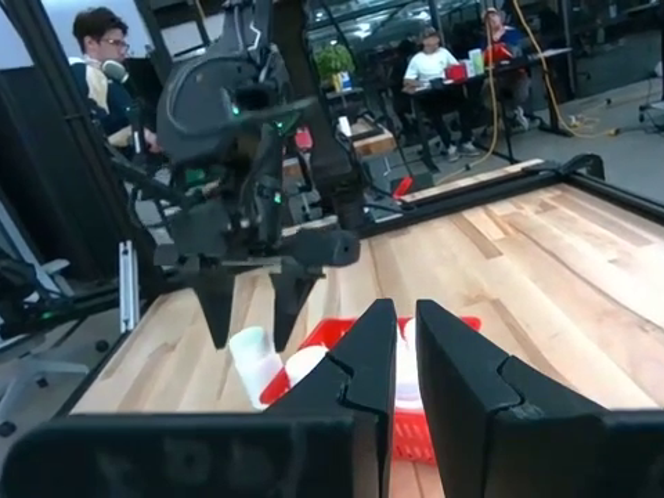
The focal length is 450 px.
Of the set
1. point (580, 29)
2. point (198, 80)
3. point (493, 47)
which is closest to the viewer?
point (198, 80)

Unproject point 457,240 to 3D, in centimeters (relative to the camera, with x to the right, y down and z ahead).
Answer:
(18.6, -1.3, 65.3)

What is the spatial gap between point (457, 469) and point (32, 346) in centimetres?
306.6

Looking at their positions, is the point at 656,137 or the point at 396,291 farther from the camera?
the point at 656,137

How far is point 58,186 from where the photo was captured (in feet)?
10.305

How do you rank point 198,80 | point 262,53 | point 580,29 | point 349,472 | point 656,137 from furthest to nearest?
point 580,29 → point 656,137 → point 262,53 → point 198,80 → point 349,472

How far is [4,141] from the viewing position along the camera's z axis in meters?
3.149

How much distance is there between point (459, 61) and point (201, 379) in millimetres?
4338

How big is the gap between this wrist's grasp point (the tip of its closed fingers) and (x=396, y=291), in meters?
0.465

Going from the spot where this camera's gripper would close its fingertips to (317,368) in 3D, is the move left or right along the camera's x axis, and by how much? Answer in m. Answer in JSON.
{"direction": "left", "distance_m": 0.022}

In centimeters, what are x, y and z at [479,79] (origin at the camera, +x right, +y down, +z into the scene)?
(146.4, -168.0, 433.3)

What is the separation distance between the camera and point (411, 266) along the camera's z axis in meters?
0.619

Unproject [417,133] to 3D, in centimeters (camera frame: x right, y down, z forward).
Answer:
(88.2, -118.7, 456.7)

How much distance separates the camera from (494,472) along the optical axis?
59mm

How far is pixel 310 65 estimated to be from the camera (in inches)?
24.41

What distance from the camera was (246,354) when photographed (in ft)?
1.335

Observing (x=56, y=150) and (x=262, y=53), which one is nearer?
(x=262, y=53)

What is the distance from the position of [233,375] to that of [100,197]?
417 mm

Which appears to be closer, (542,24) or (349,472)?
(349,472)

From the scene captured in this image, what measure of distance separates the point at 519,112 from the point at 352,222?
4.545m

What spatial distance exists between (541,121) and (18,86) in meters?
4.609

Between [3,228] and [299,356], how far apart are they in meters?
2.502

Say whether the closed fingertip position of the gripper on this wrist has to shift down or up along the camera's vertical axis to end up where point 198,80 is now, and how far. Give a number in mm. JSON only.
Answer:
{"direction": "up", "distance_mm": 143}

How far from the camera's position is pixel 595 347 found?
1.194ft

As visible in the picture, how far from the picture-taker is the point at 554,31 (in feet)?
14.648

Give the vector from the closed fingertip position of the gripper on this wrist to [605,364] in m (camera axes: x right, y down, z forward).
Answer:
(0.199, 0.075, 0.235)

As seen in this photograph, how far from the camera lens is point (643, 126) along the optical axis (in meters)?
3.961
